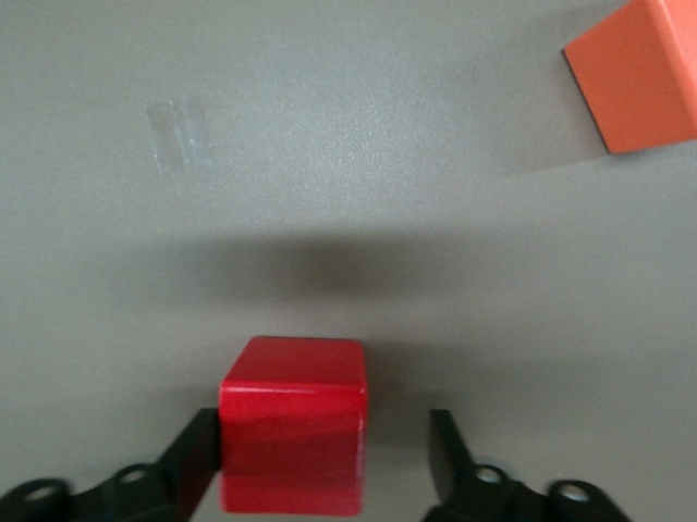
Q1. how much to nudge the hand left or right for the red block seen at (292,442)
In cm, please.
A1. Left: 1.0 centimetres.

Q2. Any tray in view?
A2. No.

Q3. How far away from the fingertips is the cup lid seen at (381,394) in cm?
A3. I don't see the cup lid anywhere in the frame.

